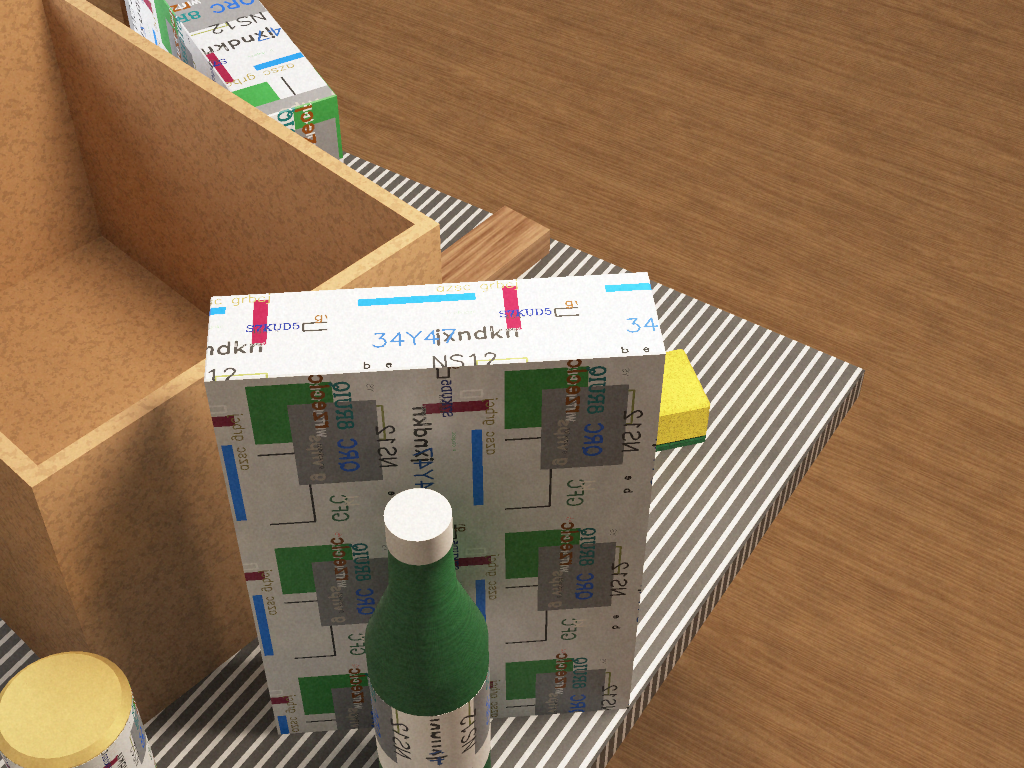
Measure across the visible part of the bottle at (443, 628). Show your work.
Actual size ≈ 5.8 cm
Edge pixels: (365, 630), (486, 627)
Size in the image = √((486 − 365)² + (630 − 627)²) = 121 px
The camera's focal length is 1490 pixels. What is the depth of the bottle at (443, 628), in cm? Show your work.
Depth = focal length × actual size / size in the image = 1490 × 5.8 / 121 = 71.4 cm
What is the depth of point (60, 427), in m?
1.00
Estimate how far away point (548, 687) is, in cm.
82.8
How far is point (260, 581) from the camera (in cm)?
73.8
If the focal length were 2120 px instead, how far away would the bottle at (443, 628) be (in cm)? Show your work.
Depth = focal length × actual size / size in the image = 2120 × 5.8 / 121 = 101.6 cm
